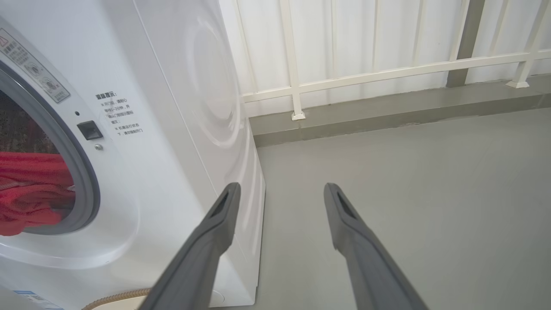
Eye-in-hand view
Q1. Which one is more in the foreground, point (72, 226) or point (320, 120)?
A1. point (72, 226)

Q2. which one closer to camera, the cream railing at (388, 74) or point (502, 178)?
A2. point (502, 178)

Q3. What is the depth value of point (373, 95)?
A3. 116.9 cm

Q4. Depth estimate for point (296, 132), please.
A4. 102.0 cm

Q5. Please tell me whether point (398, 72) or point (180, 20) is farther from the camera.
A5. point (398, 72)

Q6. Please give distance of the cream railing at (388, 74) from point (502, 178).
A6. 60.6 cm

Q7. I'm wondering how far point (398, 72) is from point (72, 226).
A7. 124.2 cm

